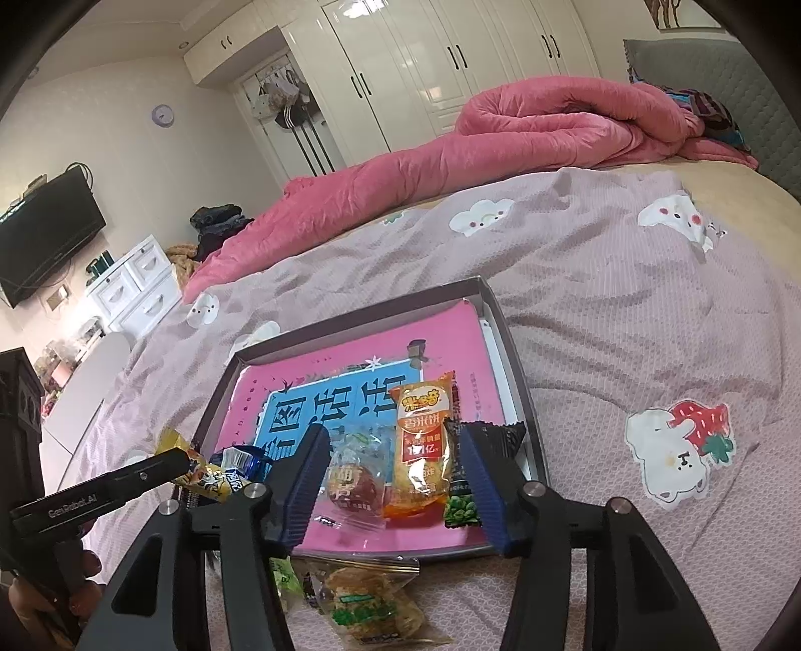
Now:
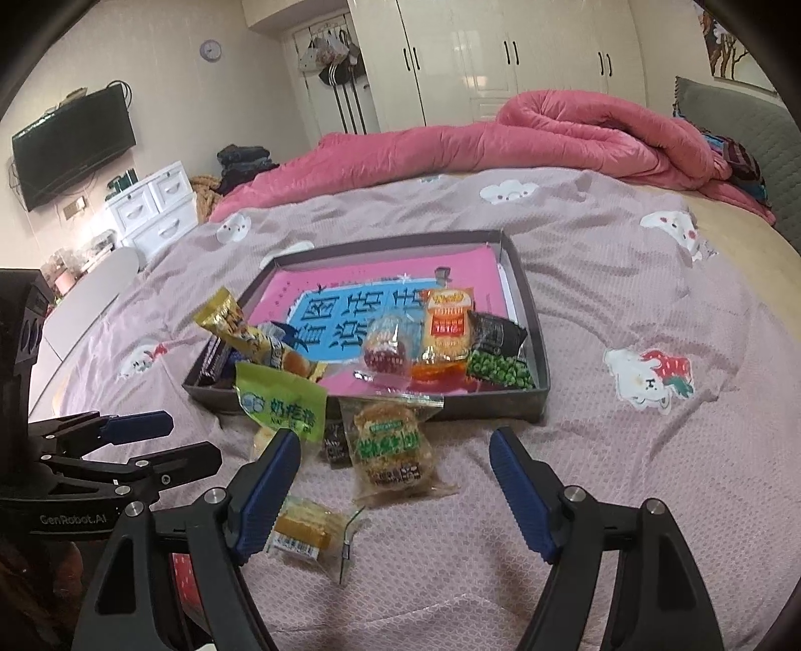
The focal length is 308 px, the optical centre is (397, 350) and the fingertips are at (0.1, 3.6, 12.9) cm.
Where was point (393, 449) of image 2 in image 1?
[368, 618]
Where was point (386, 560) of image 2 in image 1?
out of view
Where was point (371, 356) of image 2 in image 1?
[335, 501]
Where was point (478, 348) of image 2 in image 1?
[456, 491]
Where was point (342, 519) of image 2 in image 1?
out of view
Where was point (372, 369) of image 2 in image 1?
[342, 509]
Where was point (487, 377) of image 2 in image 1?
[474, 520]
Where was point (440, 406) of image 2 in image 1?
[416, 572]
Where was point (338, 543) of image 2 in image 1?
out of view
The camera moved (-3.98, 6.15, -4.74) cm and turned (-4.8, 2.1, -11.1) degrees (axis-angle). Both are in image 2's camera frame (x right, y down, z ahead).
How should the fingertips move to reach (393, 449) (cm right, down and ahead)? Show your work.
In image 1: (368, 618)
Lens distortion: too large to triangulate
Depth ≈ 16.4 cm
Right of the camera ≈ -0.2 cm
Down from the camera ≈ 5.5 cm
From the fingertips = (right, down, depth) - fingertips = (-0.2, 5.5, 16.4) - (0.1, 3.6, 12.9) = (-0.3, 1.9, 3.5) cm
If I closed now, would that point be between the fingertips? no
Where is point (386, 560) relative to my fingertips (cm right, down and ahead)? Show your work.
In image 1: out of view, so can't triangulate
Depth ≈ 14.0 cm
Right of the camera ≈ -0.6 cm
Down from the camera ≈ 11.5 cm
From the fingertips = (right, down, depth) - fingertips = (-0.6, 11.5, 14.0) - (0.1, 3.6, 12.9) = (-0.7, 7.9, 1.1) cm
If I closed now, would that point be between the fingertips? no
